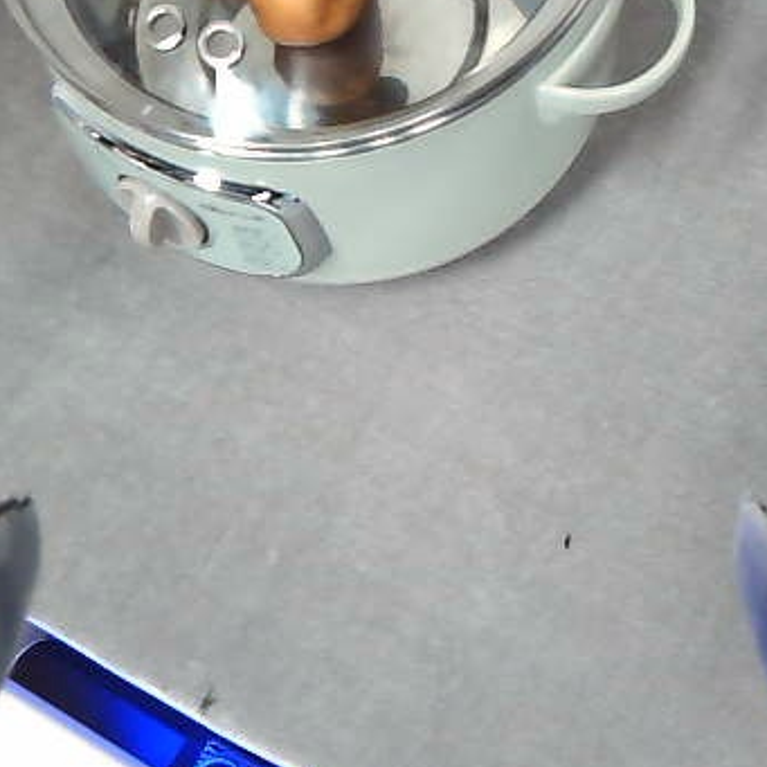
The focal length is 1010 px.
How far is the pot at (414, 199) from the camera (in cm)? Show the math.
Real span ≈ 23.8 cm
Opposite edges: (30, 39), (691, 39)
Span in the image = 691 - 30 = 661 px
Depth = focal length × real span / span in the image = 1010 × 23.8 / 661 = 36.4 cm
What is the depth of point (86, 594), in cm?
43.9
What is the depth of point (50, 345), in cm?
47.8
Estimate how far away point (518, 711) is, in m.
0.410
